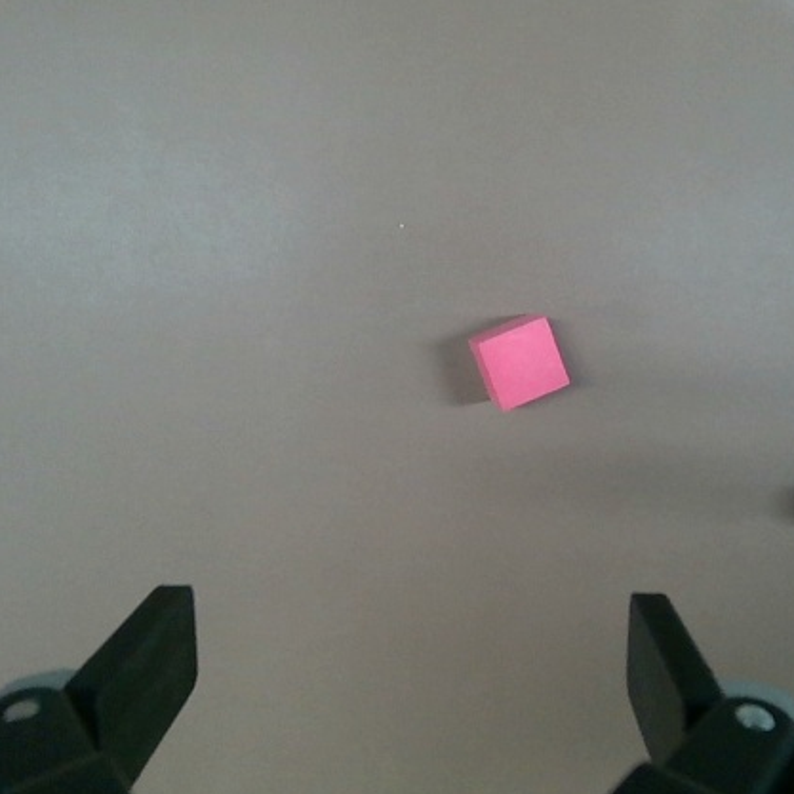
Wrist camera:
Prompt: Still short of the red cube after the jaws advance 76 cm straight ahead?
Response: No.

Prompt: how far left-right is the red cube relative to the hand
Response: Right by 5.7 cm.

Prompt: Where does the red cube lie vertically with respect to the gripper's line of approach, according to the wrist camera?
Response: Up by 2.3 cm.

